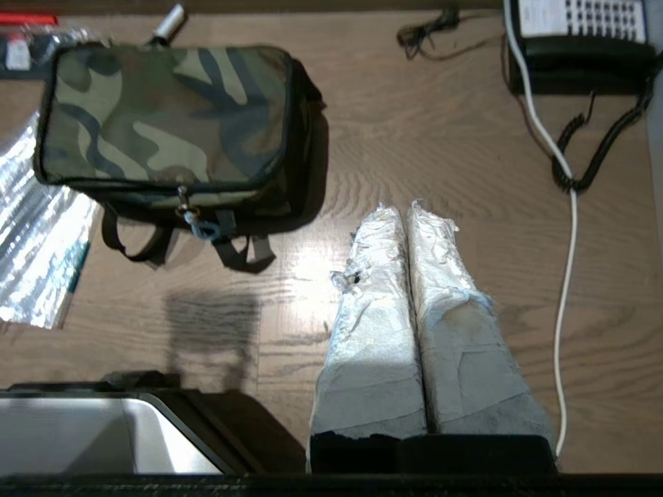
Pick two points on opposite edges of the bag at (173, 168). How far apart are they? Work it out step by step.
Real span ≈ 30.7 cm
Endpoints: (165, 252), (185, 48)
Apparent span = √((185 - 165)² + (252 - 48)²) = 205 px
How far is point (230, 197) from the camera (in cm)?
56.1
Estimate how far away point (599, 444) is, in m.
0.637
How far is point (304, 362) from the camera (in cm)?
66.9
